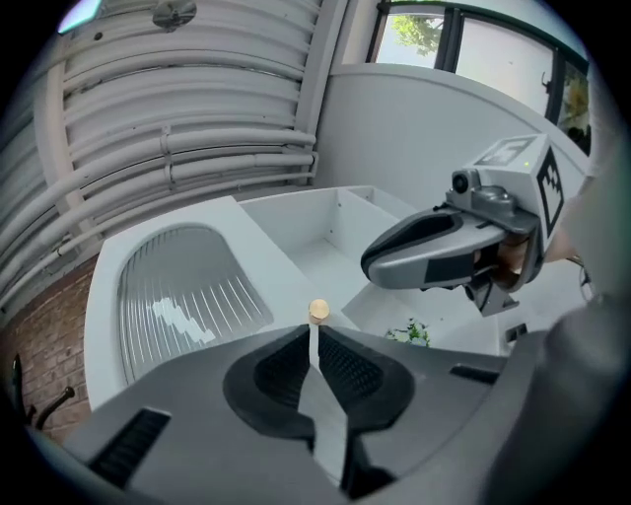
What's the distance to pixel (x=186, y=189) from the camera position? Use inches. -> 26.7 in.
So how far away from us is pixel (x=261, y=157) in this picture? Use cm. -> 83.2 cm.
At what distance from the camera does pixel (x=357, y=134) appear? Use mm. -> 954 mm.
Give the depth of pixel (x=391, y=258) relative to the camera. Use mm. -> 101 mm.
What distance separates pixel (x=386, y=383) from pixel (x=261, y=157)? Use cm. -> 108.8 cm.
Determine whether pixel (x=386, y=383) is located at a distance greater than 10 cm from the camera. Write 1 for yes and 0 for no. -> 0
